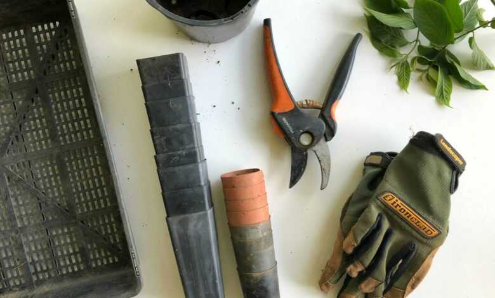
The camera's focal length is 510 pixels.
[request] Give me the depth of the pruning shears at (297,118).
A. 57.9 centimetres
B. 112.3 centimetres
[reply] A. 57.9 centimetres
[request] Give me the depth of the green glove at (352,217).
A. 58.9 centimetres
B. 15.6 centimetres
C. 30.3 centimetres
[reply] A. 58.9 centimetres
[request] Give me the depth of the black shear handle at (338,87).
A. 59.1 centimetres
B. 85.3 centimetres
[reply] A. 59.1 centimetres
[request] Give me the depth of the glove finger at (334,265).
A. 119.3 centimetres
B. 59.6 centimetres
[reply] B. 59.6 centimetres
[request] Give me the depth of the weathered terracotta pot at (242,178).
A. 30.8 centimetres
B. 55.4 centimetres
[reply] B. 55.4 centimetres
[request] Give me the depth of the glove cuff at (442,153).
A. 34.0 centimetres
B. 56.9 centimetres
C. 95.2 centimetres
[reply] B. 56.9 centimetres
